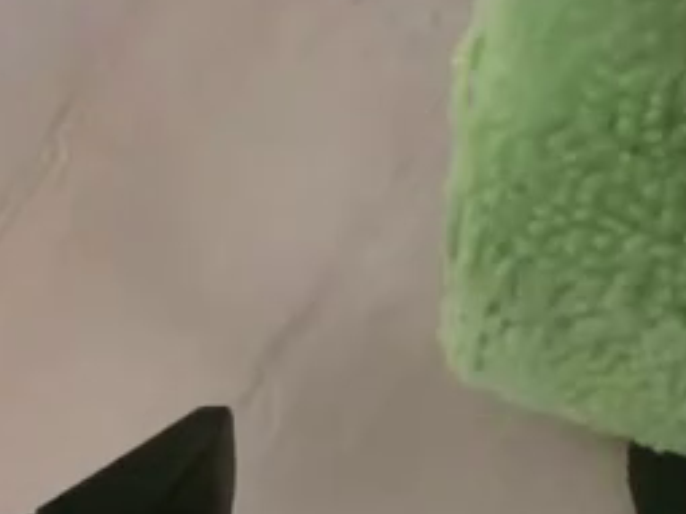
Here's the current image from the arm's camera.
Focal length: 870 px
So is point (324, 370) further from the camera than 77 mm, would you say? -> Yep.
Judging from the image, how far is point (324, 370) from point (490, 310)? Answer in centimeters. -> About 3.3 cm.
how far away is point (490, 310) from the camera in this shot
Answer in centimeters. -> About 9.0 cm.
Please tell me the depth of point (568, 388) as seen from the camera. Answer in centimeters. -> About 9.1 cm.
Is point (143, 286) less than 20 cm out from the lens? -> Yep.
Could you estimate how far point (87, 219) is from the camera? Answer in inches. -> About 4.9 in.
